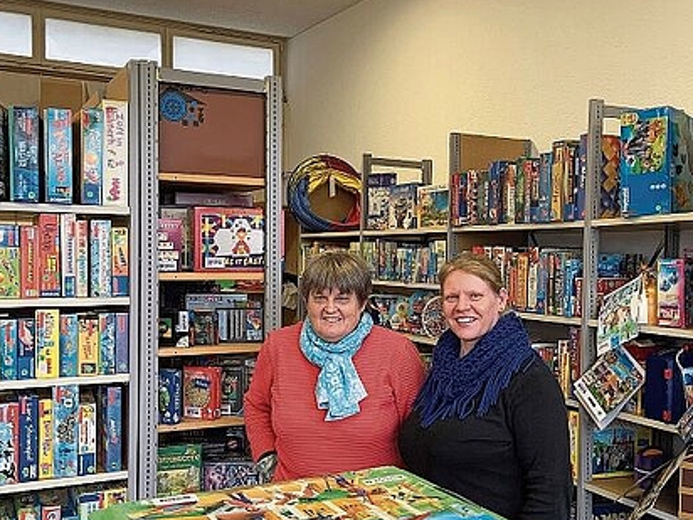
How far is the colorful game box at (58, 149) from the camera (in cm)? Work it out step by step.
Edges: (57, 108), (59, 203)
Actual span ~ 31.1 cm
Span in pixels = sqrt((59 - 57)**2 + (203 - 108)**2) = 95 px
Focal length ~ 830 px
Distance from the camera = focal length * actual span / span in pixels = 830 * 31.1 / 95 = 271.7 cm
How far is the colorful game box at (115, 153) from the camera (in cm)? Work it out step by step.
Edges: (115, 100), (115, 206)
Actual span ~ 35.3 cm
Span in pixels = 206 - 100 = 106 px
Distance from the camera = focal length * actual span / span in pixels = 830 * 35.3 / 106 = 276.4 cm
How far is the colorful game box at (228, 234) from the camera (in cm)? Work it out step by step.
Edges: (192, 238), (265, 238)
Actual span ~ 26.3 cm
Span in pixels = 265 - 192 = 73 px
Distance from the camera = focal length * actual span / span in pixels = 830 * 26.3 / 73 = 299.0 cm
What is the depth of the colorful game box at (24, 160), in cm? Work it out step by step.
Edges: (24, 106), (24, 202)
Actual span ~ 30.9 cm
Span in pixels = 202 - 106 = 96 px
Distance from the camera = focal length * actual span / span in pixels = 830 * 30.9 / 96 = 267.2 cm
